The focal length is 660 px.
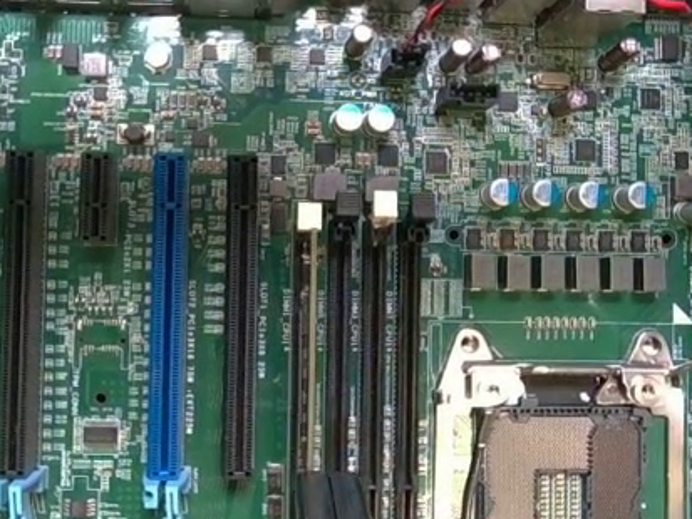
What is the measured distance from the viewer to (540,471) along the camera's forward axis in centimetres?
20.2

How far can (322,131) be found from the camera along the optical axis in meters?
0.197

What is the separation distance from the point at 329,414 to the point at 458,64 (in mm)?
110

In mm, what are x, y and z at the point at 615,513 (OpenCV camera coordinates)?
(80, 76, 206)

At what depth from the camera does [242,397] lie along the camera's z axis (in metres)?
0.189

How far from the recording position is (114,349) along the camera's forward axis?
186mm

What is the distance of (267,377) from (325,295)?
2.9 cm

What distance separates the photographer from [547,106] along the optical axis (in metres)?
0.207

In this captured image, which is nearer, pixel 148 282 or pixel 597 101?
pixel 148 282

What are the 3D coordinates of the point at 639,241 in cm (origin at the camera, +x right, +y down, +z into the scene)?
(8.9, -0.6, 21.0)

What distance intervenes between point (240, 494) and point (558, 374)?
0.327 ft

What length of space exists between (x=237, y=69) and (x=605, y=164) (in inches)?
4.58

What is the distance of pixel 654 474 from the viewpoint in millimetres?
209

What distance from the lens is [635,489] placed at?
0.208 m

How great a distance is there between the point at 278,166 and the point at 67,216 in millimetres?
63

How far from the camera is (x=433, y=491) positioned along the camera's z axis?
19.8 cm

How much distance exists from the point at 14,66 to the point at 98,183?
4.5 centimetres

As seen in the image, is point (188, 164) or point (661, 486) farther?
point (661, 486)

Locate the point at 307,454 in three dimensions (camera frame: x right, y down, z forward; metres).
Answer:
(-0.011, 0.057, 0.192)

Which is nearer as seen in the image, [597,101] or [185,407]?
[185,407]

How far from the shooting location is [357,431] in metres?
0.195
